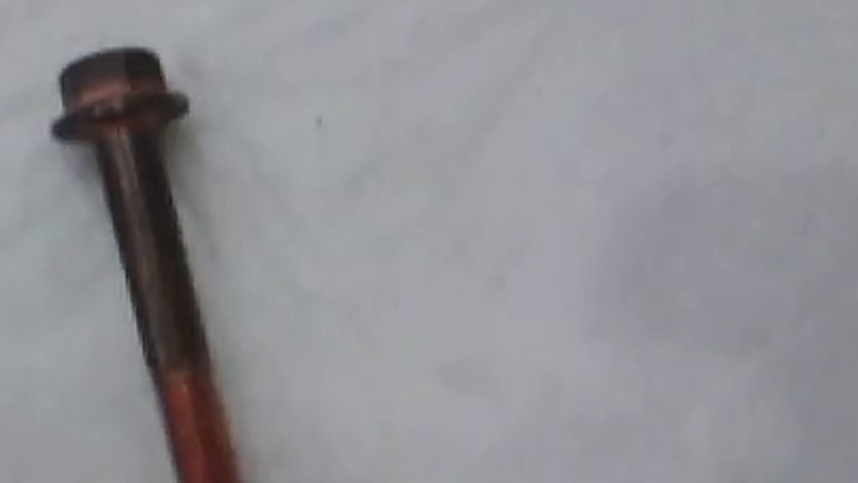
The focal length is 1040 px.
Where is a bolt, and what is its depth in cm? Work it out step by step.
Location: (156, 301)
Edges: (98, 54), (240, 469)
Size in pixels = √((240 - 98)² + (469 - 54)²) = 439 px
Actual size ≈ 6.6 cm
Depth = focal length · actual size / size in pixels = 1040 · 6.6 / 439 = 15.6 cm
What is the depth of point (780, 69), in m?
0.161
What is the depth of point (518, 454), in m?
0.166
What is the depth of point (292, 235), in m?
0.165
